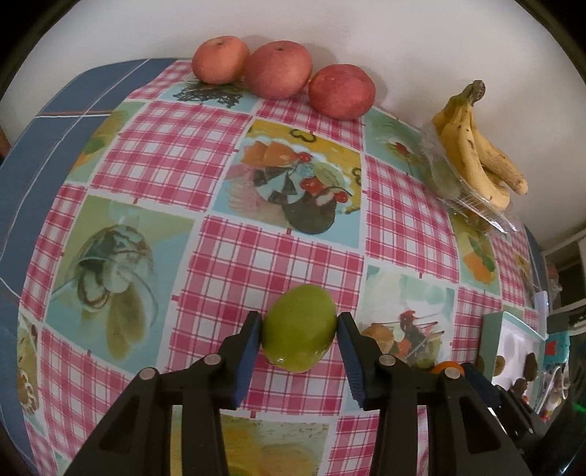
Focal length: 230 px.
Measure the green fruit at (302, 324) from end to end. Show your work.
Actual size ≈ 4.8 cm
Edges: (270, 363), (329, 293)
Size in pixels = √((329 − 270)² + (363 − 293)²) = 92 px
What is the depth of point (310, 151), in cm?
19.6
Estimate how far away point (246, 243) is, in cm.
15.4
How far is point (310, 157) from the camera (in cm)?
19.3
